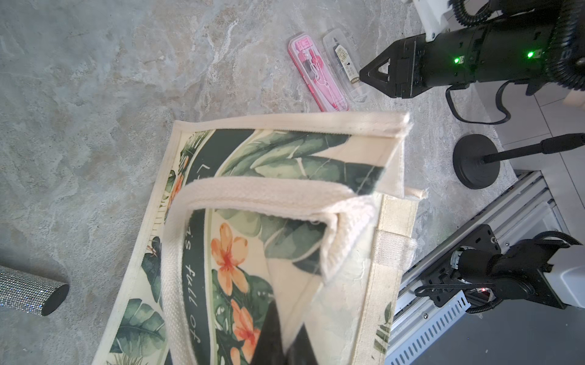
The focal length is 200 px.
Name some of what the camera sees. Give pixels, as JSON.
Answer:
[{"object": "canvas bag", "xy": [284, 152]}]

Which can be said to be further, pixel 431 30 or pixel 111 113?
pixel 111 113

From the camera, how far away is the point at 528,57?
20.9cm

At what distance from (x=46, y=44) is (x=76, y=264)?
30.2 centimetres

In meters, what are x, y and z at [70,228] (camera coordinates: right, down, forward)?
(-0.307, 0.050, 0.291)

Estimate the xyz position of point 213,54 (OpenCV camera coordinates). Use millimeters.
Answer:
(-123, -217, 348)

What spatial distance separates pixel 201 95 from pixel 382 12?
0.414 metres

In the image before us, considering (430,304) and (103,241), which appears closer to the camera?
(103,241)

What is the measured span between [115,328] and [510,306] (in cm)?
77.4

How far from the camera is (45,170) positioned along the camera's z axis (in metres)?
0.288

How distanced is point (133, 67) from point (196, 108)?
10.7cm

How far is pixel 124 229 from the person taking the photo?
30.6cm

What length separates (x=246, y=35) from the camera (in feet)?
1.189

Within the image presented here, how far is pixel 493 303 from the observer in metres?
0.428

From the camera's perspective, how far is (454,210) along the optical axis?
45.1 centimetres

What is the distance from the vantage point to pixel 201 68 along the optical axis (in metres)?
0.342

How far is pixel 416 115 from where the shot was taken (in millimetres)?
441

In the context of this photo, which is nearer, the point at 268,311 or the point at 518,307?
the point at 268,311
